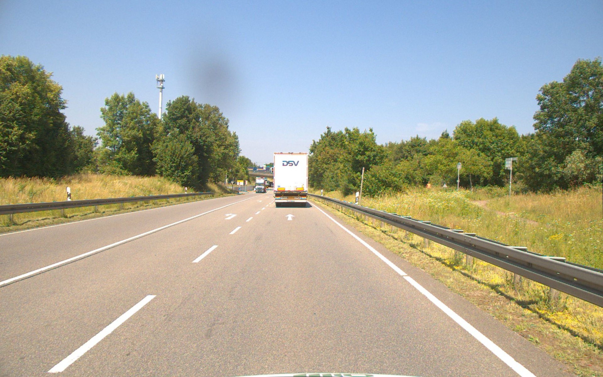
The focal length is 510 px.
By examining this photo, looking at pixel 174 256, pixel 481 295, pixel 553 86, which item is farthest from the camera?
pixel 553 86

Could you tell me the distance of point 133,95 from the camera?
79.1m

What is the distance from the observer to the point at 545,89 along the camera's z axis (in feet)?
150

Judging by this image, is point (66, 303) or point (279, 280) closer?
point (66, 303)

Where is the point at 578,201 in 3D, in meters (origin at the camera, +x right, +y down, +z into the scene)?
(13.23, 0.74, 24.67)

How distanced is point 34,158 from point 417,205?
37.7 meters

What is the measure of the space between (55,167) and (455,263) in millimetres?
49288

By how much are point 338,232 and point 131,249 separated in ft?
23.6

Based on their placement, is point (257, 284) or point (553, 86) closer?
point (257, 284)

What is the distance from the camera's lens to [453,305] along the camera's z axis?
659cm

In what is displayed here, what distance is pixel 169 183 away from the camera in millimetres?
62853

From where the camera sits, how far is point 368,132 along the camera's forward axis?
56.6 m

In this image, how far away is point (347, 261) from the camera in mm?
10303

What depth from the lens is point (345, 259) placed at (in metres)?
10.6

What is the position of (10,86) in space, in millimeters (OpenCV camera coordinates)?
(-27645, -8802, 47441)

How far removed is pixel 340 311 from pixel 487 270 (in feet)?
13.7

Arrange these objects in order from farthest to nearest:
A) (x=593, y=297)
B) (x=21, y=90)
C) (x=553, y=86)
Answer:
1. (x=553, y=86)
2. (x=21, y=90)
3. (x=593, y=297)

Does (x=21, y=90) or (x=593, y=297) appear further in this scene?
(x=21, y=90)

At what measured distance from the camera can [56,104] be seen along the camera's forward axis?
163 feet

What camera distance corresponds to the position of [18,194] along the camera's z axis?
80.4 feet

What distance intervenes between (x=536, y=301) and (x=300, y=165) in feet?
102

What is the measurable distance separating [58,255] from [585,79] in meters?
44.1

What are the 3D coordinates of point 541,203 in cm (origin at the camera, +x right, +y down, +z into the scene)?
(1203, 86, 2596)
